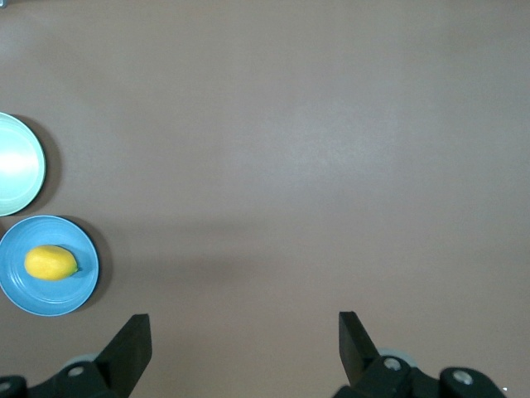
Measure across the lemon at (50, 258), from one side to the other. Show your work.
Physical size ≈ 6.3 cm
Opposite edges: (50, 245), (50, 280)
Apparent size = 280 - 245 = 35 px
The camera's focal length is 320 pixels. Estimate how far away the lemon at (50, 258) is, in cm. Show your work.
Depth = focal length * physical size / apparent size = 320 * 6.3 / 35 = 57.6 cm
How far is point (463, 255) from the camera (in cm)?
62.2
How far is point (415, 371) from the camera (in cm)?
10.2
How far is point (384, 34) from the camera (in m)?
0.597
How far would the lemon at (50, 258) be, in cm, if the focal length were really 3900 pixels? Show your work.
Depth = focal length * physical size / apparent size = 3900 * 6.3 / 35 = 702.0 cm
